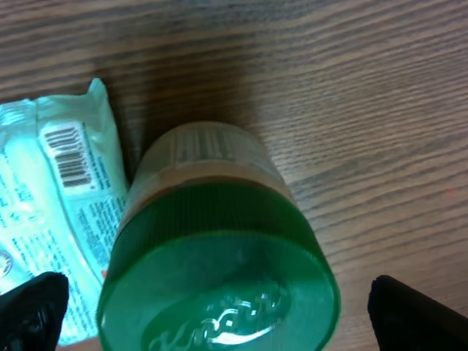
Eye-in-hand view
From the camera's view, which side of the barcode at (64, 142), right or left, is farther from the gripper?
Left.
Suppose a robot drags the barcode a little to the left. Relative to the image, is that away from the centre or toward the centre?
Away from the centre.
